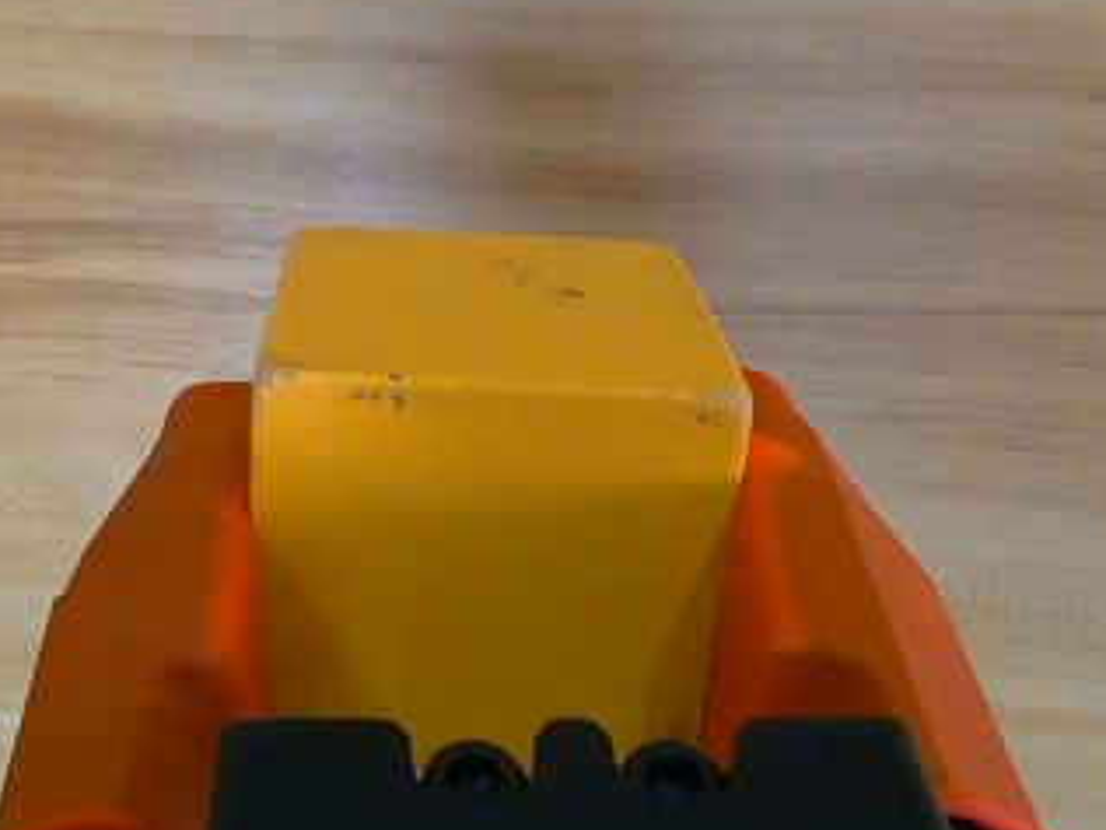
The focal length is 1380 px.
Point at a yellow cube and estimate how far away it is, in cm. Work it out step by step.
Position in the image: (498, 418)
Endpoints: (254, 487), (730, 509)
Span in the image = sqrt((730 - 254)^2 + (509 - 487)^2) = 477 px
Real span: about 4.1 cm
Distance = focal length * real span / span in the image = 1380 * 4.1 / 477 = 11.9 cm
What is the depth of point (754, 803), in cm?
7.8
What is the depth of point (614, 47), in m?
0.23
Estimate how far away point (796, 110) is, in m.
0.23
